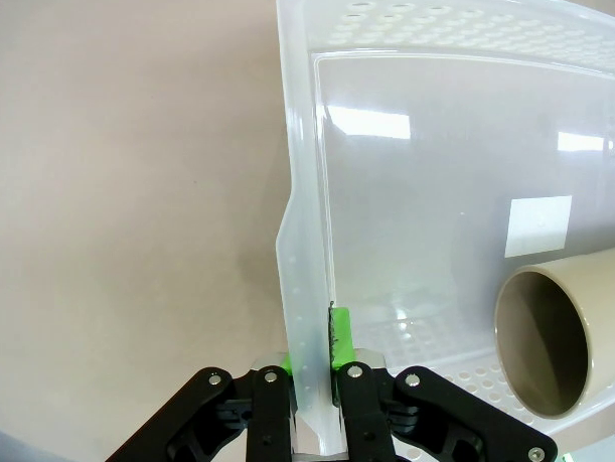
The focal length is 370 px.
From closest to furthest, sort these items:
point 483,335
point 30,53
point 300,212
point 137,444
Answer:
point 137,444, point 300,212, point 30,53, point 483,335

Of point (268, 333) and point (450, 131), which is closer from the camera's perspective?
point (450, 131)

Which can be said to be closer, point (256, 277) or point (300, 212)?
point (300, 212)

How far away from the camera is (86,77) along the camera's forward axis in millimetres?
167

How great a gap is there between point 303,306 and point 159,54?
0.15m

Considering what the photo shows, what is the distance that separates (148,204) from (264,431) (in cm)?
15.1

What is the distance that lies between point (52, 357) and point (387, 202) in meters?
0.28

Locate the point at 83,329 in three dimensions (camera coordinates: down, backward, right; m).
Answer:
(0.071, -0.224, -0.163)

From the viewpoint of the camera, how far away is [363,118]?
0.17 meters

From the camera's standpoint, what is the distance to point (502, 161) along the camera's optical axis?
181 mm

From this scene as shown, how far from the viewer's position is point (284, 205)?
0.19 metres

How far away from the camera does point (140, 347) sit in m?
0.23

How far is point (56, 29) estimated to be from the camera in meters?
0.16

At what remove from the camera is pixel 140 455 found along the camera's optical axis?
0.07m

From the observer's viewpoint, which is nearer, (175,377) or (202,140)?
(202,140)

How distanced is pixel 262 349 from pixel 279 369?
125 millimetres

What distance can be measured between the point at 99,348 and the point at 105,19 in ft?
0.72

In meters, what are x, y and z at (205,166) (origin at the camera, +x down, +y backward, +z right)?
(-0.034, -0.187, -0.054)

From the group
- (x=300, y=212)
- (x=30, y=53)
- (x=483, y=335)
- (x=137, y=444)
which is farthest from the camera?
(x=483, y=335)

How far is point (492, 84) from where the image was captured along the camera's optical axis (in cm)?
16.6

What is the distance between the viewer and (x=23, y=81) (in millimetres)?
164

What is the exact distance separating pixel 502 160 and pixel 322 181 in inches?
4.00

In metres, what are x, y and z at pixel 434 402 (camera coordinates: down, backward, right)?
(0.047, -0.089, 0.035)
